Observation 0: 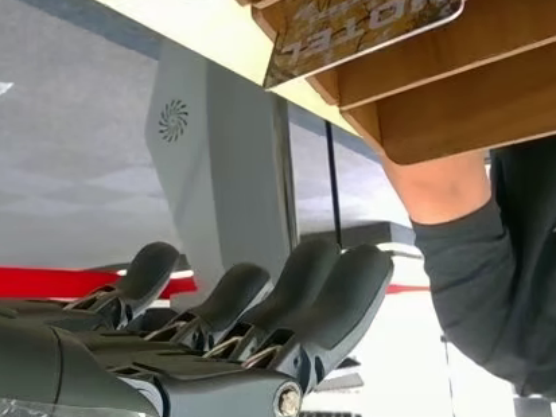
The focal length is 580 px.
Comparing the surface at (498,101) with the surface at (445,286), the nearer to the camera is the surface at (498,101).
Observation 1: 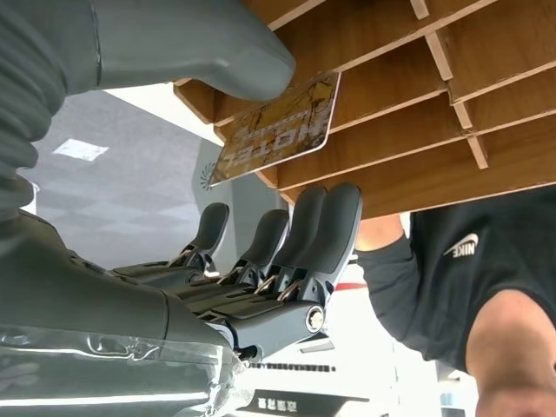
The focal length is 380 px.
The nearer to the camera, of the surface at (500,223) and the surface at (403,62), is the surface at (403,62).
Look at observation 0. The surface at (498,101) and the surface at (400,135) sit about 38 mm from each other.
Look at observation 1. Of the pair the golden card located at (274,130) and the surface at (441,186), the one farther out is the surface at (441,186).
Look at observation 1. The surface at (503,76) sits 135 mm from the camera.
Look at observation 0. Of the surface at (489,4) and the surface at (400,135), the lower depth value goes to the surface at (489,4).
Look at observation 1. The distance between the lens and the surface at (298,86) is 154 mm.
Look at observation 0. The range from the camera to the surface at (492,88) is 208 mm.
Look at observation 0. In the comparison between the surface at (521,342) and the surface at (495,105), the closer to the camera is the surface at (495,105).
